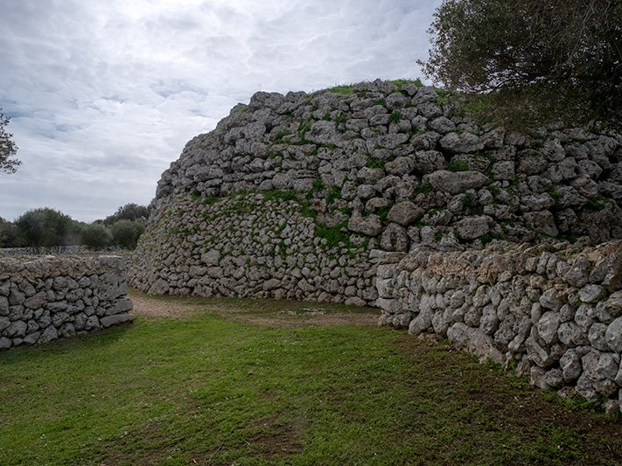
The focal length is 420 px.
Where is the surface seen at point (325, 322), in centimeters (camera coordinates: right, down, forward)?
(44, 260, 1236)

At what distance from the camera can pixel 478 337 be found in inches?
267

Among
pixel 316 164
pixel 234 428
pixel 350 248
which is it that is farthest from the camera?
pixel 316 164

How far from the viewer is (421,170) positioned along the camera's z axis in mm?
16323

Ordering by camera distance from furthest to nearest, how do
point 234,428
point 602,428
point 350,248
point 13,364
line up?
point 350,248 > point 13,364 > point 234,428 > point 602,428

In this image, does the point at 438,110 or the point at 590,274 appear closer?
the point at 590,274

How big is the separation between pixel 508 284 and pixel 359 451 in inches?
136

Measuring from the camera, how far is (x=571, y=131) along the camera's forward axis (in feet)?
54.4

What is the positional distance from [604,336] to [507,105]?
6.99 metres

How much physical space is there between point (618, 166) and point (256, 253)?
1457 cm

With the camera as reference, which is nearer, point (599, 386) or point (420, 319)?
point (599, 386)

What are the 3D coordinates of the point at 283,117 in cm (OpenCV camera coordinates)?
(-135, -563, 2072)

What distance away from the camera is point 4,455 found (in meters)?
5.08

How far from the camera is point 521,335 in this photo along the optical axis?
5838mm

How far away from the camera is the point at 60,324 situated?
404 inches

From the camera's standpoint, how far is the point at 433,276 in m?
8.67

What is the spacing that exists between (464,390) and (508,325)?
1252mm

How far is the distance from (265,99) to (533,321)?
1865cm

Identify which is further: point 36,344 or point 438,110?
point 438,110

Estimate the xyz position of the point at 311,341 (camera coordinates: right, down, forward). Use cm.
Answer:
(0, 229, 896)

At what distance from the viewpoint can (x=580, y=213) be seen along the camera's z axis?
15175mm

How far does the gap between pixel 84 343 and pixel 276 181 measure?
420 inches

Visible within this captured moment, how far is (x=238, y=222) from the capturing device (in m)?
18.2
